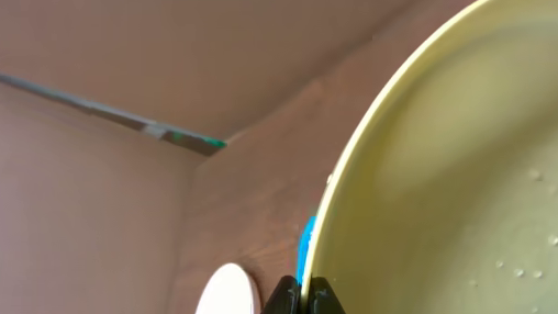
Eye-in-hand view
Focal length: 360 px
further back: the white plate at (x=226, y=311) or the pale yellow-green plate at (x=500, y=191) ... white plate
the surface at (x=313, y=193) depth (inches) ... 19
farther of the surface at (x=389, y=295) and the surface at (x=264, y=264) ... surface at (x=264, y=264)
